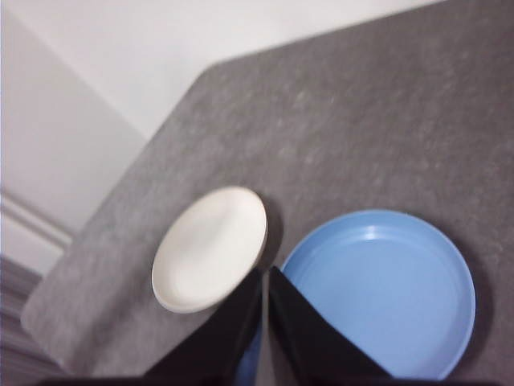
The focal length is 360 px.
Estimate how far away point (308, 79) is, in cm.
69.1
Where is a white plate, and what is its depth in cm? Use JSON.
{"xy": [211, 247], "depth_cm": 54.2}
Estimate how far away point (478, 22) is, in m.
0.535
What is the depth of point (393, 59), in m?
0.589
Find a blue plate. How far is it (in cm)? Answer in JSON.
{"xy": [381, 273], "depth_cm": 37.7}
